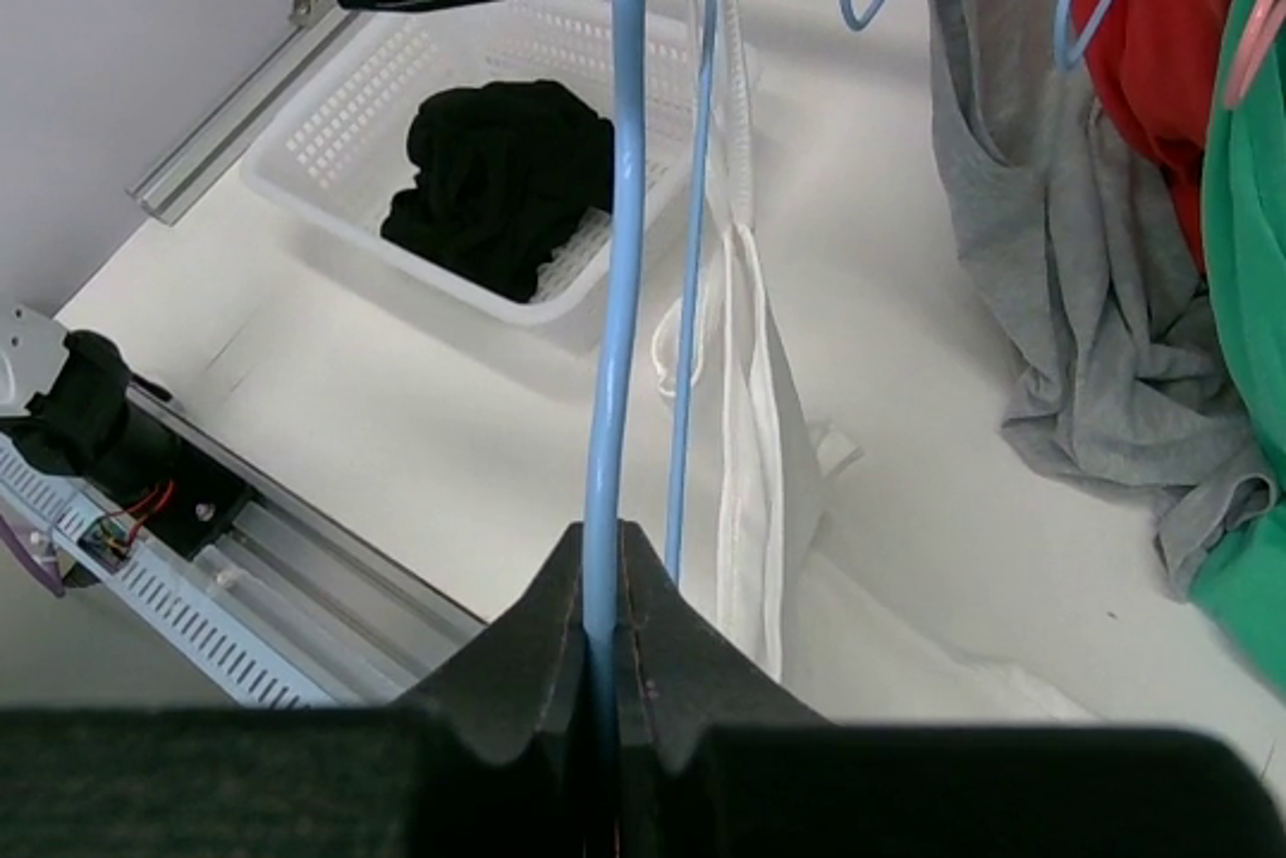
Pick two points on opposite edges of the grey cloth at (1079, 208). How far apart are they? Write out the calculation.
True span ≈ 12.2 cm
Edges: (957, 242), (1162, 185)
Span in the image = √((1162 - 957)² + (242 - 185)²) = 213 px
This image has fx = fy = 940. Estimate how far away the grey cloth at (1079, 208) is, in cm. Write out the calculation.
Distance from the camera = focal length × true span / span in the image = 940 × 12.2 / 213 = 53.8 cm
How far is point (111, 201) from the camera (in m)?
0.914
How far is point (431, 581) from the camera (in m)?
0.618
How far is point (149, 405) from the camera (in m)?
0.751
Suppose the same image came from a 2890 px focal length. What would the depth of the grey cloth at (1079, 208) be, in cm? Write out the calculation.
Distance from the camera = focal length × true span / span in the image = 2890 × 12.2 / 213 = 165.5 cm
